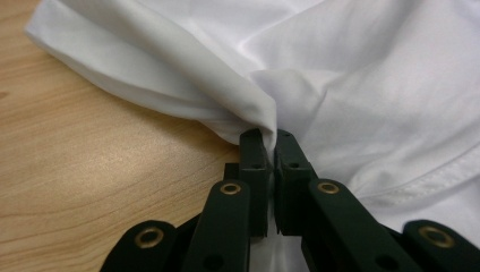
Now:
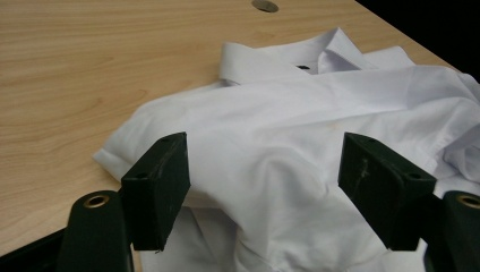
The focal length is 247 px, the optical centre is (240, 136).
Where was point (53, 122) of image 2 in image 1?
[100, 206]
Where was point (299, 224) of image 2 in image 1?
out of view
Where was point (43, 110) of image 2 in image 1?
[81, 176]
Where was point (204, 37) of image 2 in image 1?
out of view
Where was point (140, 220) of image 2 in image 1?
on the gripper
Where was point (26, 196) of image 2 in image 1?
out of view
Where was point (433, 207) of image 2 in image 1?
on the gripper
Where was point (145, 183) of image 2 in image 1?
on the gripper
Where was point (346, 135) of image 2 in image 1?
on the gripper
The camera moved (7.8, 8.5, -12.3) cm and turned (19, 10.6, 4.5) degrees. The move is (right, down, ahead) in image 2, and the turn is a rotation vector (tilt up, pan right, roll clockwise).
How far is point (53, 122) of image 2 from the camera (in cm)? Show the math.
Same point in image 1: (100, 206)
Lens distortion: small
Without the rotation = (100, 206) rotated by (-19, -10.6, -4.5) degrees = (5, 347)
Shift in y = 347 - 122 = 225 px
Pixels from centre = 347 - 136 = 211 px
Depth = (focal length × move down - pixels from centre × move ahead) / shift = (247 × 8.5 - 211 × (-12.3)) / 225 = (2099.5 - (-2595.3)) / 225 = 4694.8 / 225 = 20.9 cm
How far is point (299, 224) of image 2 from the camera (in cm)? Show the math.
Same point in image 1: out of view, so can't triangulate
Depth by eye ≈ 12.8 cm
